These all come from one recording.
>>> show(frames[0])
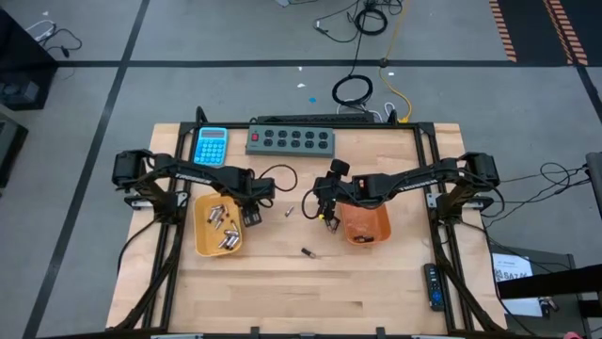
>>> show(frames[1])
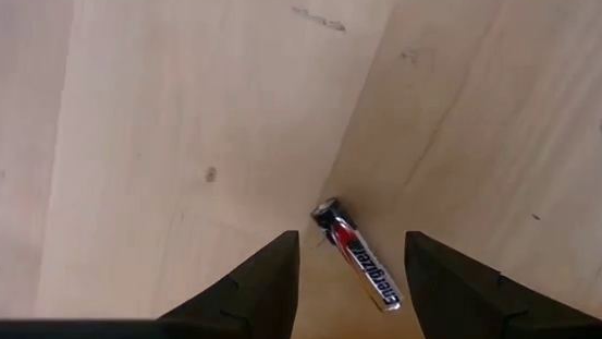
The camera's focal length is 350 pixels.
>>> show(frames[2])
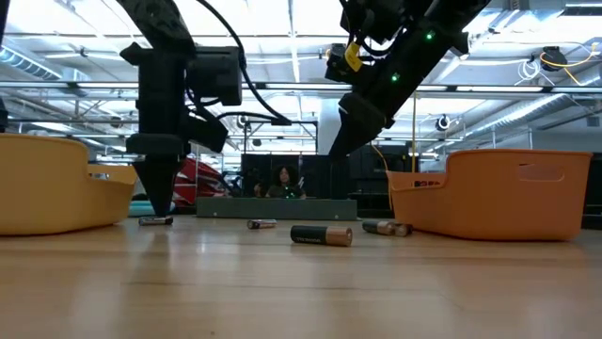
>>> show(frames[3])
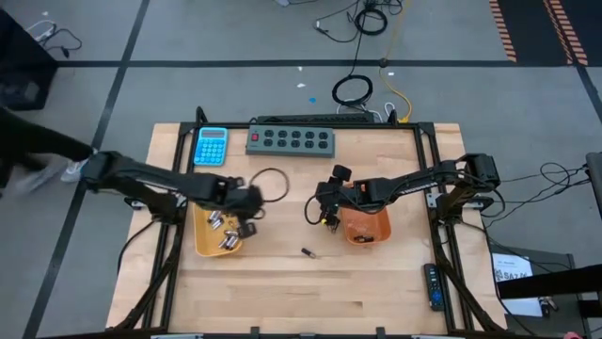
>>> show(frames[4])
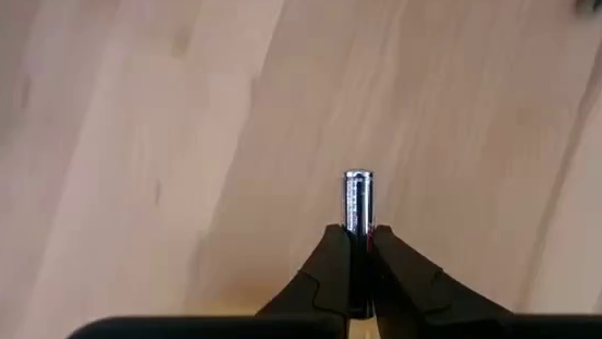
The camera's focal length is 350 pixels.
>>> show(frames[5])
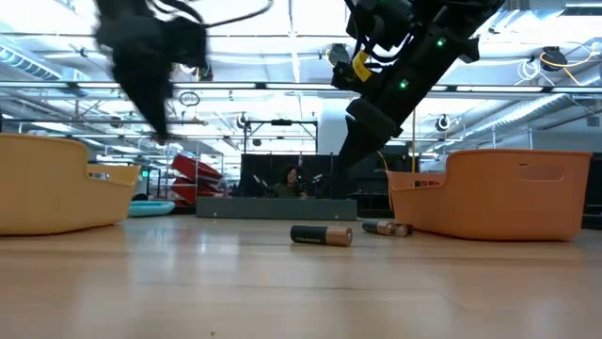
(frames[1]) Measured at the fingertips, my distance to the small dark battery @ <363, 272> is 0.6 inches.
